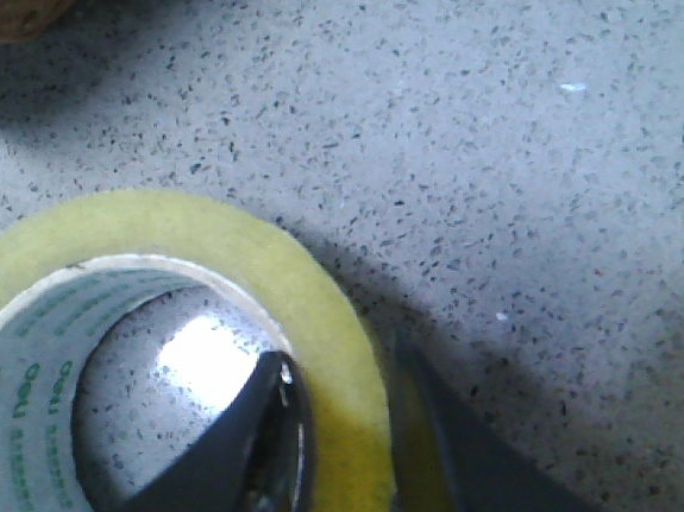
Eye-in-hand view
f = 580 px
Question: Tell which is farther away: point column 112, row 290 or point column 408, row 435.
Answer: point column 112, row 290

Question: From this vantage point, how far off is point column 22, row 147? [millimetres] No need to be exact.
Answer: 187 millimetres

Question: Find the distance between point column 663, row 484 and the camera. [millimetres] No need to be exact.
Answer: 157 millimetres

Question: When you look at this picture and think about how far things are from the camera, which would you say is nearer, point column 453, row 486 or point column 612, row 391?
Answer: point column 453, row 486

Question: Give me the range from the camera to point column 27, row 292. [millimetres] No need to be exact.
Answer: 126 millimetres

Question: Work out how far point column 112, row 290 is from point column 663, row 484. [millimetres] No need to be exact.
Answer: 150 millimetres

